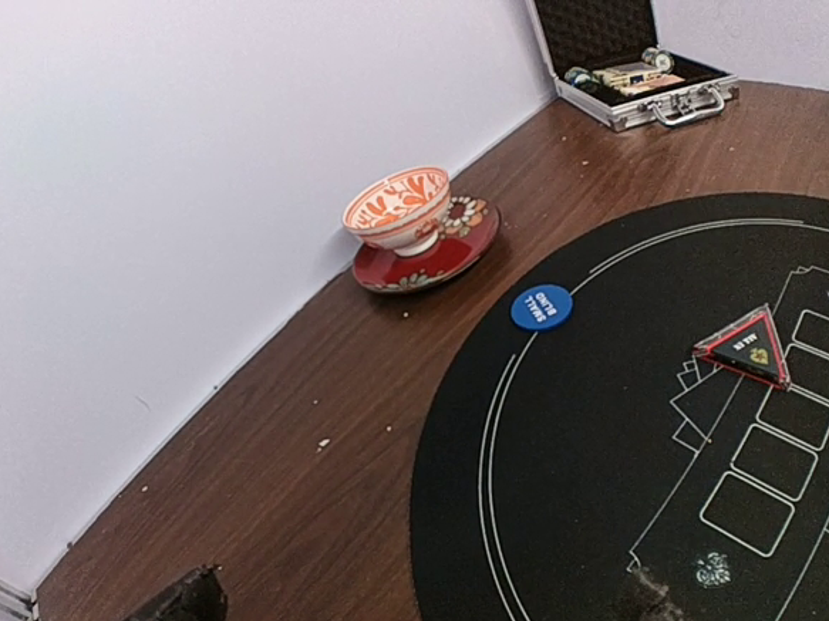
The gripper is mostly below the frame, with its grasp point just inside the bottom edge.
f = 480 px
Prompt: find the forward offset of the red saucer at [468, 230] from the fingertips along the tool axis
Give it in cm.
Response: 41.8 cm

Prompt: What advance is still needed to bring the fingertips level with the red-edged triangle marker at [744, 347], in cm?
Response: 17.6 cm

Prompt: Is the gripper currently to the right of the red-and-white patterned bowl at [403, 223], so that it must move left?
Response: yes

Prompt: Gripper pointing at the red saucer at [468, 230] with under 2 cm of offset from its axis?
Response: no

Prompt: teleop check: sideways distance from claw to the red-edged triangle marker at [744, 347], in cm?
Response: right: 20.8 cm

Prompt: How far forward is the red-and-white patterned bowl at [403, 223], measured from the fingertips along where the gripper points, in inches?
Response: 14.5 in

